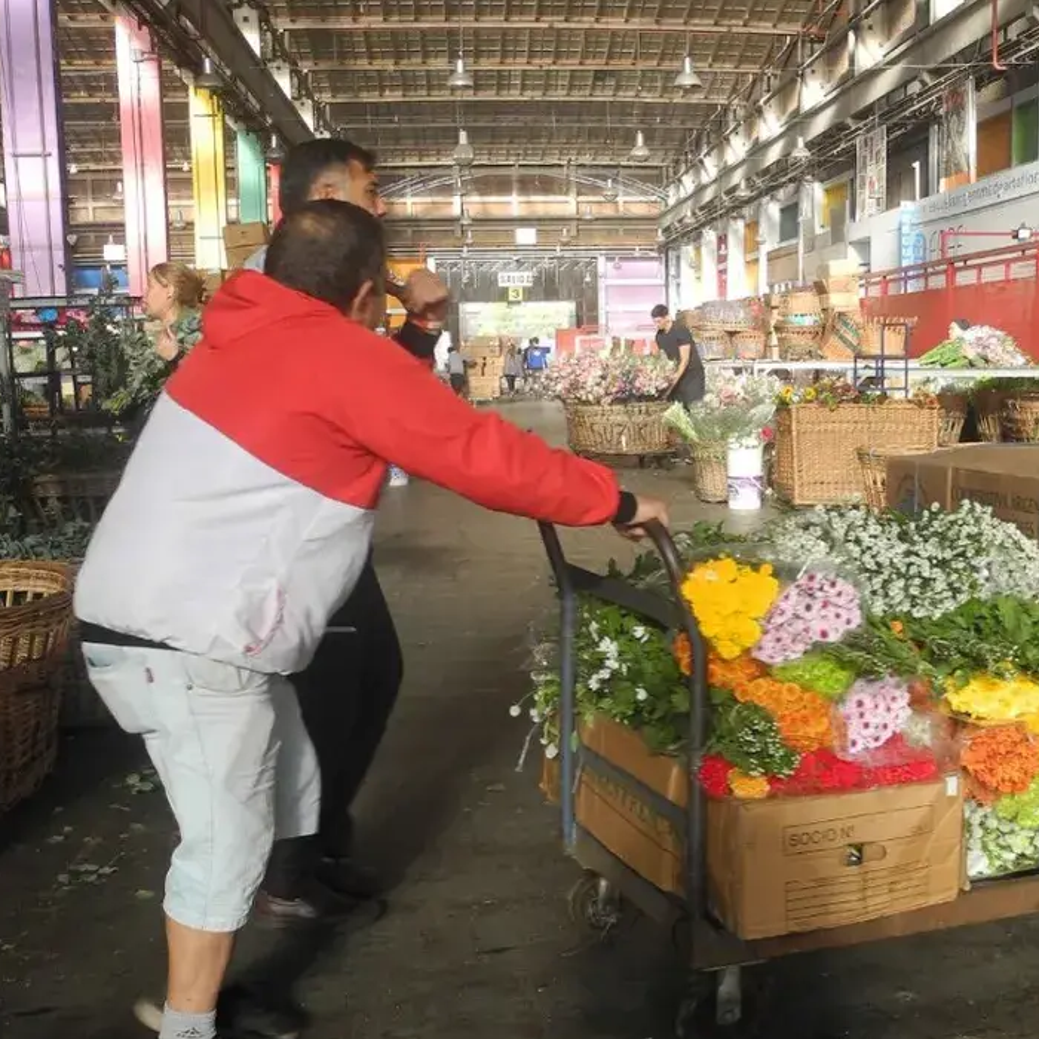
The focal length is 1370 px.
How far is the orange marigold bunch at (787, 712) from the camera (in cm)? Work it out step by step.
Edges: (756, 676), (829, 749)
Real size ≈ 21.3 cm
Size in the image = √((829 - 756)² + (749 - 676)²) = 103 px
Depth = focal length × real size / size in the image = 1370 × 21.3 / 103 = 283.3 cm
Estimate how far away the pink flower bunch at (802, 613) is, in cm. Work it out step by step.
Edges: (753, 651), (862, 604)
Real size ≈ 25.3 cm
Size in the image = √((862 - 753)² + (651 - 604)²) = 119 px
Depth = focal length × real size / size in the image = 1370 × 25.3 / 119 = 291.3 cm
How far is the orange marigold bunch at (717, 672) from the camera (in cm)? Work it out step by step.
Edges: (674, 639), (766, 680)
Real size ≈ 21.0 cm
Size in the image = √((766 - 674)² + (680 - 639)²) = 101 px
Depth = focal length × real size / size in the image = 1370 × 21.0 / 101 = 284.9 cm
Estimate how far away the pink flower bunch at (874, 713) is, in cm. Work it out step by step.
Edges: (864, 679), (864, 756)
Real size ≈ 16.1 cm
Size in the image = 756 - 679 = 77 px
Depth = focal length × real size / size in the image = 1370 × 16.1 / 77 = 286.5 cm
